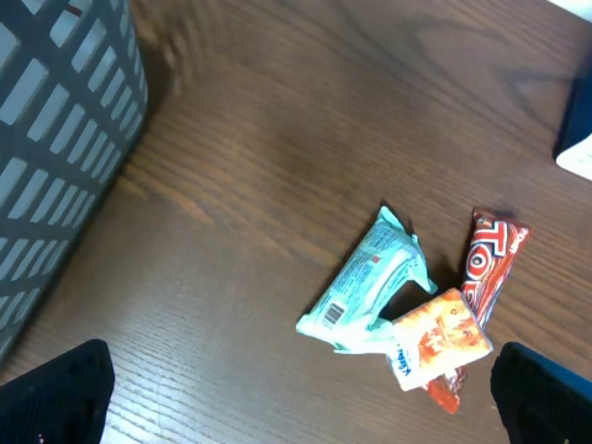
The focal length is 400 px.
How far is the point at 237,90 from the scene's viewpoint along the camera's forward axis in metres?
0.356

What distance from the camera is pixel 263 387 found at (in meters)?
0.331

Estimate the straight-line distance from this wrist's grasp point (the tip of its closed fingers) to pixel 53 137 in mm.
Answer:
160

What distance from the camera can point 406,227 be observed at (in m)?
0.364

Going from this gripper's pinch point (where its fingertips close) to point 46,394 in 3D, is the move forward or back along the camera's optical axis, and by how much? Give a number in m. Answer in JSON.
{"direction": "back", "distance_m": 0.021}

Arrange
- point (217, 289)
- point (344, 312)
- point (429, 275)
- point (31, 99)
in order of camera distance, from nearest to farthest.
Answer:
point (31, 99) → point (344, 312) → point (217, 289) → point (429, 275)

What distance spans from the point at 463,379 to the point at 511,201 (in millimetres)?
172

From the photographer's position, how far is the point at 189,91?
0.350 m

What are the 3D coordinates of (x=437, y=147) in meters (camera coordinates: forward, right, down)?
(0.377, 0.133, -0.070)

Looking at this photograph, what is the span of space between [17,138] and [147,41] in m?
0.230

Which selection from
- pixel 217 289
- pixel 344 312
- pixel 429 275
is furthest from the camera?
pixel 429 275

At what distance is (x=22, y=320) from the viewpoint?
28.4 cm

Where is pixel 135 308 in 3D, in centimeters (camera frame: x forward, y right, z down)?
(32.4, -13.0, 7.0)

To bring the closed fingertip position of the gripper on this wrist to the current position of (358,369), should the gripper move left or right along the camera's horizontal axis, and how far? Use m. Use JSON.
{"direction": "right", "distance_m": 0.054}

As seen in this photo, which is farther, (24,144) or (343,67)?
(343,67)

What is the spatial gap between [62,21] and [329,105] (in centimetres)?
24.9

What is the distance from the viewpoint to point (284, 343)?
0.337 meters

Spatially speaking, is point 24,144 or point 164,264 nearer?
point 24,144

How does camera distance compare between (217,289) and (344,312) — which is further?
(217,289)

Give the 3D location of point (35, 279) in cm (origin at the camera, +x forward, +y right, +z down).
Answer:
(25.9, -16.9, 3.7)

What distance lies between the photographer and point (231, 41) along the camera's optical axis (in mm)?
361

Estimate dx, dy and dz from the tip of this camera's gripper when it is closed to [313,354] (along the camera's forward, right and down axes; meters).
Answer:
(0.244, 0.015, 0.079)

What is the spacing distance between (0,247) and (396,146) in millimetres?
307

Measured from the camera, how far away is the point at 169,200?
33.8 centimetres

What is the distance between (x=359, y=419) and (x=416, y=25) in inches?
14.56

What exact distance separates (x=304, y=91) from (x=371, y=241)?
0.149 metres

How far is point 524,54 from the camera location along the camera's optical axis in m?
0.402
